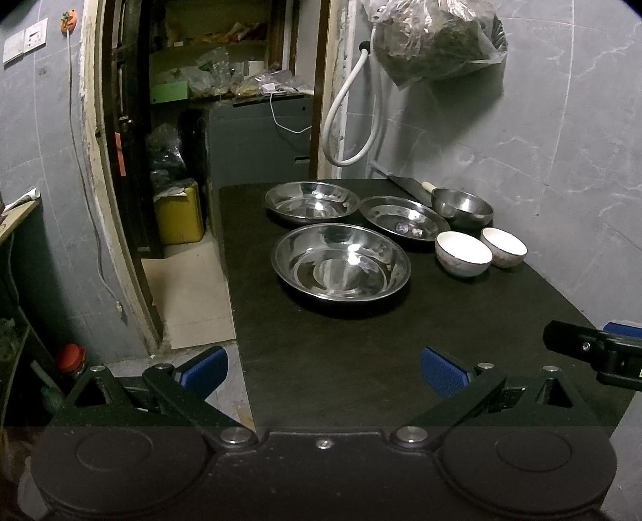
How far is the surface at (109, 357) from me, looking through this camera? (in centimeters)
Maybe 99.8 centimeters.
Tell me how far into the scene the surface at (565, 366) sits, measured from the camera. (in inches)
10.4 inches.
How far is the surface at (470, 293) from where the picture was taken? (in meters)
About 0.367 meters.
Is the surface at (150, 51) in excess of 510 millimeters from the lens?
yep
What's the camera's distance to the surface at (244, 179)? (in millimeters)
Approximately 1219 millimeters.
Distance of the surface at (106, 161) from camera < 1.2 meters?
yep
